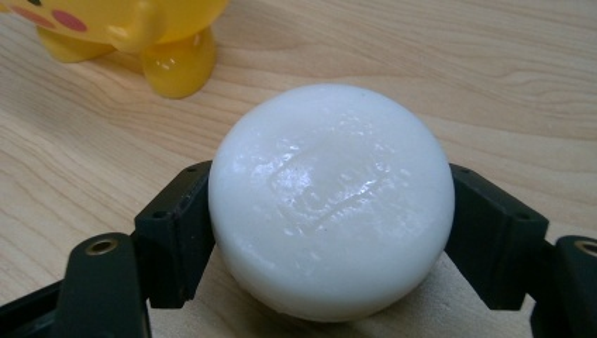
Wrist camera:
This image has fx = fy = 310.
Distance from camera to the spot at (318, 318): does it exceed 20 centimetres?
No.
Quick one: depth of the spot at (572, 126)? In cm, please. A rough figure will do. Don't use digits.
Thirteen centimetres.
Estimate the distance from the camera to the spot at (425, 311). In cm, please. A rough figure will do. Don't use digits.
Ten centimetres.
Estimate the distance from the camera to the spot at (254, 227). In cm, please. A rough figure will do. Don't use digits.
Seven centimetres.
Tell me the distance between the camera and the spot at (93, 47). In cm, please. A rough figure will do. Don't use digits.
Fourteen centimetres.
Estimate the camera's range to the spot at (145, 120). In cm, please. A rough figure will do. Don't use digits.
Thirteen centimetres.
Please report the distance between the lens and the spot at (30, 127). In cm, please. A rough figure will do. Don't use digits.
Thirteen centimetres.
